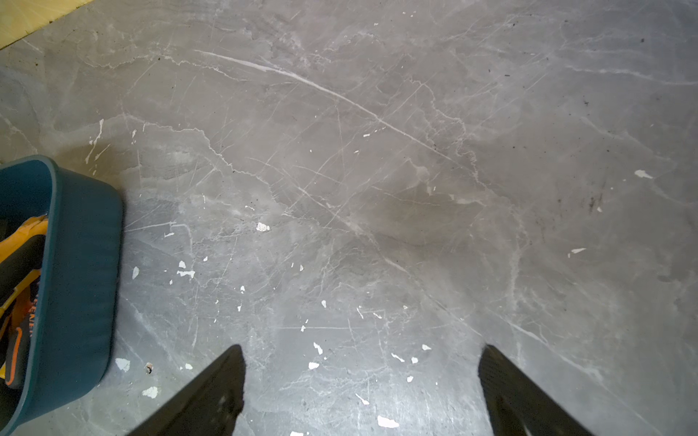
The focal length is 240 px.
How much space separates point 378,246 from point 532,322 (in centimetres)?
12.4

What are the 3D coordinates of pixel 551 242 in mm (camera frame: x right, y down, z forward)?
(145, 16, 183)

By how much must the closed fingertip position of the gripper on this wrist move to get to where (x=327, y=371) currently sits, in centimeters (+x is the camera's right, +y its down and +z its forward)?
(-2.5, 6.9, 11.2)

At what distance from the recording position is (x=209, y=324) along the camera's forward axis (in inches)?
9.58

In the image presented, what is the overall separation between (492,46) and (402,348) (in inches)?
10.06

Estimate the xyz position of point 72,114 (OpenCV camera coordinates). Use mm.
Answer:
(-411, -142, 355)

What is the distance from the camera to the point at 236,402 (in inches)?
3.68

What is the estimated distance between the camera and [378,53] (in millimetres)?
245

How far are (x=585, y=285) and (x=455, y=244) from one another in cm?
8.9

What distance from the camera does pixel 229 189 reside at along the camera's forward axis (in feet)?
0.868

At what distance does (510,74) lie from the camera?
210 mm

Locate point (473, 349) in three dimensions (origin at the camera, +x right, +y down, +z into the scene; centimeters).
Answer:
(8.8, 9.1, 18.4)

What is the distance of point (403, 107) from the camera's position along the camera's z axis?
0.228m

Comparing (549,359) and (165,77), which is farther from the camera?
(165,77)

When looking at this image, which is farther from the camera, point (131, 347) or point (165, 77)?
point (165, 77)

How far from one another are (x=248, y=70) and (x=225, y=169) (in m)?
0.113

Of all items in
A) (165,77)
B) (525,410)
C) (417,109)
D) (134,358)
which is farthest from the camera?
(165,77)

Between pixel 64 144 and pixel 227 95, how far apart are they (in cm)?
27.3

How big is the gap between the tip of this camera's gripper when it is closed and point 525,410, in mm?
54

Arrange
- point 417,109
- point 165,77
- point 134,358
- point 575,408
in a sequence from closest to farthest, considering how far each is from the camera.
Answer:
1. point 575,408
2. point 417,109
3. point 134,358
4. point 165,77

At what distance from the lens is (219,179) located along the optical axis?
27.0 centimetres

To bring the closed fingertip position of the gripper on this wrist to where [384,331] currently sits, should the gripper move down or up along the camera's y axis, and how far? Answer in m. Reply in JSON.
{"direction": "down", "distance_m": 0.035}

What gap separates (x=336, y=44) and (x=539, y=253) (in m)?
0.264

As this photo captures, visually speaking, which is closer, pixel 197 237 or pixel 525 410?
pixel 525 410

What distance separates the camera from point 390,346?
7.82 inches

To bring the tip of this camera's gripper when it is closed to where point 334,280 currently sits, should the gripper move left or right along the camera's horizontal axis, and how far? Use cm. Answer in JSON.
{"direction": "left", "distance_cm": 2.0}

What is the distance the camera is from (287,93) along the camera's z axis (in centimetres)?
26.6
